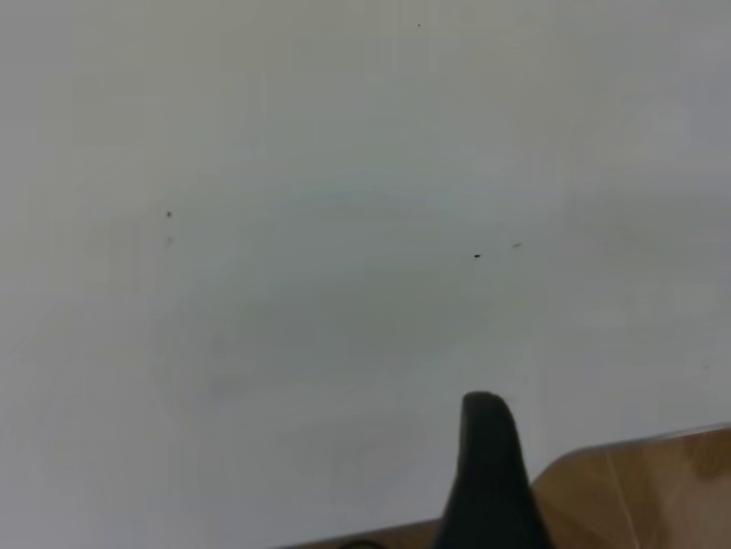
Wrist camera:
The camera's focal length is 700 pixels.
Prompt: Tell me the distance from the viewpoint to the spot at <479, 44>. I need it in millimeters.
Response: 541 millimeters.

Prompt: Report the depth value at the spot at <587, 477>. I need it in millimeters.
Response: 403 millimeters.

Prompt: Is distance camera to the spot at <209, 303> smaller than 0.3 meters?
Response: Nope.

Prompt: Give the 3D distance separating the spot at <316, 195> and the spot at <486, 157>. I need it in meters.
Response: 0.123 meters.

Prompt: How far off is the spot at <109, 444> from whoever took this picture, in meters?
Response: 0.419 meters.

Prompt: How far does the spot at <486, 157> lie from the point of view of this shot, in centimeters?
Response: 49.8 centimeters.

